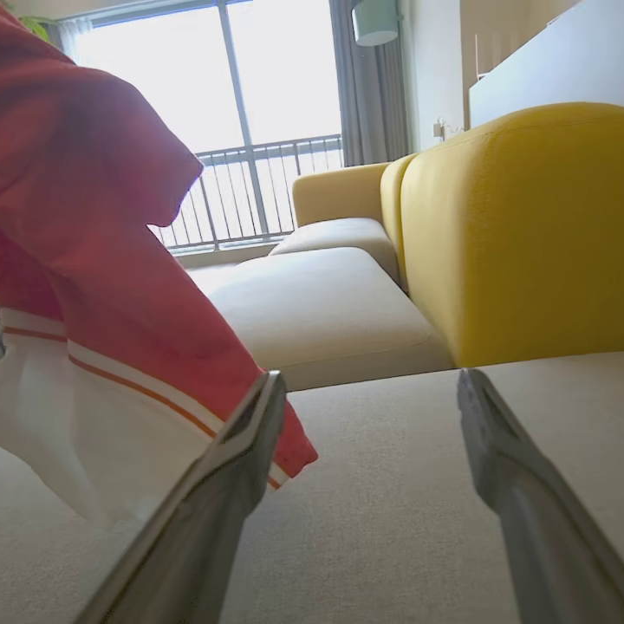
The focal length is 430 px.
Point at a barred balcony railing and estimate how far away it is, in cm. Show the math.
Location: (238, 209)
Edges: (240, 147), (253, 241)
Apparent size = sqrt((253 - 240)^2 + (241 - 147)^2) = 95 px
True size: about 72.6 cm
Depth = focal length * true size / apparent size = 430 * 72.6 / 95 = 328.6 cm
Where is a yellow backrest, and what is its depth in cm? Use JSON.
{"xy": [539, 193], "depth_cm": 58.2}
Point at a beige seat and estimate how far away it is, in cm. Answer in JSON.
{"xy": [327, 323], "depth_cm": 81.4}
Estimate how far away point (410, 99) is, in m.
2.828
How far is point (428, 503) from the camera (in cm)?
31.0
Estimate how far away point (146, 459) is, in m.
0.223
